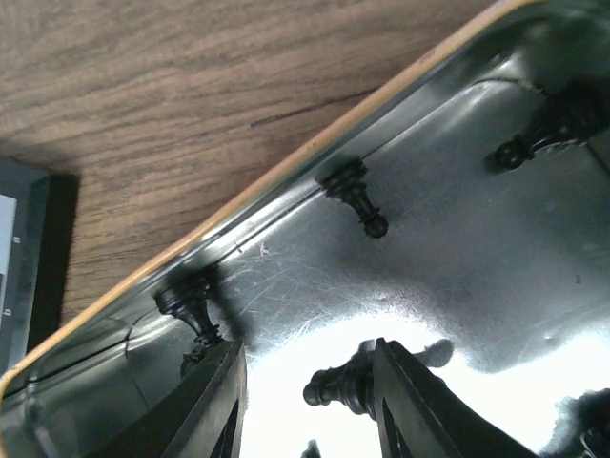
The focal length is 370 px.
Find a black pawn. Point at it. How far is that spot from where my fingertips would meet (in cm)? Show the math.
Where the fingertips would meet: at (309, 363), depth ~ 9.5 cm
Black pawn: at (346, 186), depth ~ 11.1 cm
Forward = object depth - fingertip depth = 11.1 - 9.5 = 1.6 cm
Right of the fingertips ~ 1.1 cm
Down from the fingertips ~ -4.7 cm
Distance = sqrt(forward**2 + right**2 + down**2) = sqrt(1.6**2 + 1.1**2 + (-4.7)**2) = 5.1 cm
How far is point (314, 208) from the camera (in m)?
0.129
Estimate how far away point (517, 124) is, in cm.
11.0
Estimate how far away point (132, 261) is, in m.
0.157
